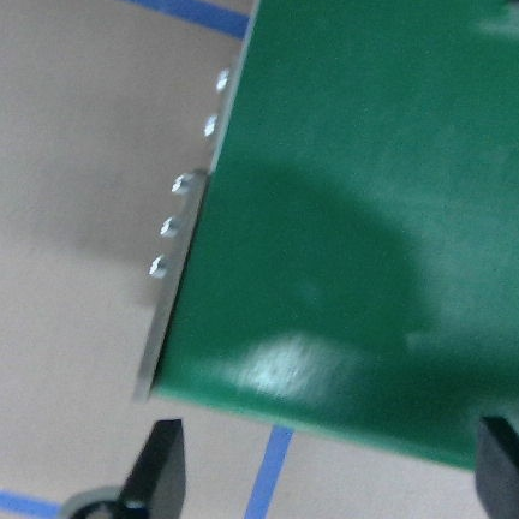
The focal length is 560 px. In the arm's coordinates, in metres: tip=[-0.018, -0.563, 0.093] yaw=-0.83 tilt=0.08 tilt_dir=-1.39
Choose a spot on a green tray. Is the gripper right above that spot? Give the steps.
Green tray: pixel (437, 203)
Where the gripper would land: (322, 393)
Error right in the picture ≈ 0.038 m
Error up in the picture ≈ 0.063 m
Picture right, in the arm's axes = (cos(yaw), sin(yaw)) = (cos(-0.83), sin(-0.83)) = (0.675, -0.738)
Picture up, in the arm's axes = (-sin(yaw), cos(yaw)) = (0.738, 0.675)
Move = error right * picture right + error up * picture up = 0.038 * (0.675, -0.738) + 0.063 * (0.738, 0.675) = (0.072, 0.014) m
Goal = tip + move = (-0.018, -0.563) + (0.072, 0.014) = (0.054, -0.549) m
Length of the move = sqrt(0.072^2 + 0.014^2) = 0.073 m
Lined up (within 0.02 m)? 0.073 >= 0.02, so no
